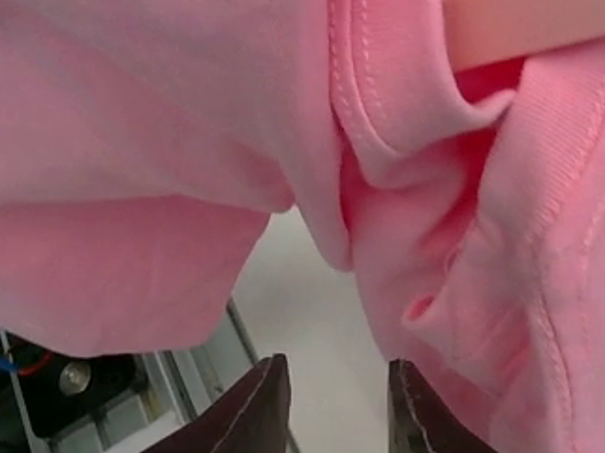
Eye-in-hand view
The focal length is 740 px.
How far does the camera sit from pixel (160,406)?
15.8 inches
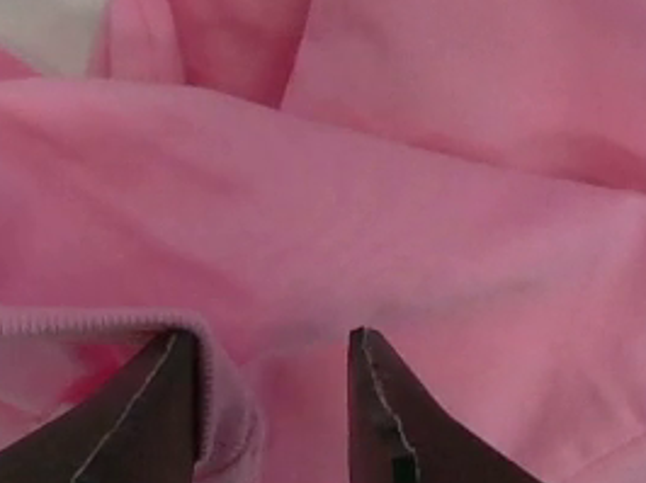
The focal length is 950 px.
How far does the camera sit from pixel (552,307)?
7.3 inches
